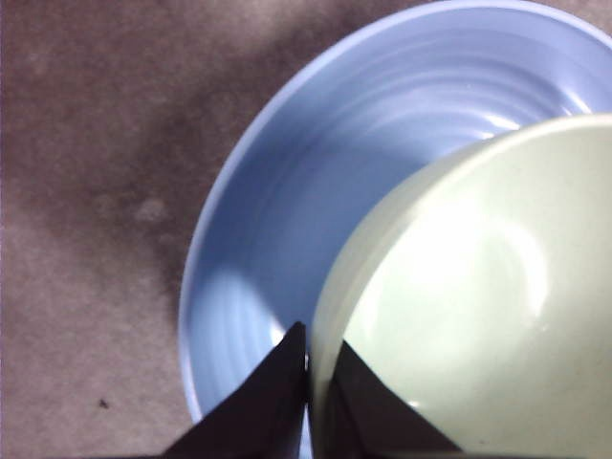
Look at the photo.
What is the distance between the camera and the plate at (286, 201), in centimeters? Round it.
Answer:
around 14 cm
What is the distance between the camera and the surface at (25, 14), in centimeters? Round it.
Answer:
around 12 cm
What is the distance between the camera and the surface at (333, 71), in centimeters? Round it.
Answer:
around 13 cm
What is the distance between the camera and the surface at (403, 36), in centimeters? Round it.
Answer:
around 13 cm
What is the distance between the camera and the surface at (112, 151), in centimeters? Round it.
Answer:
around 14 cm
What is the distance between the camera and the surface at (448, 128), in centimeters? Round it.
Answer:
around 16 cm
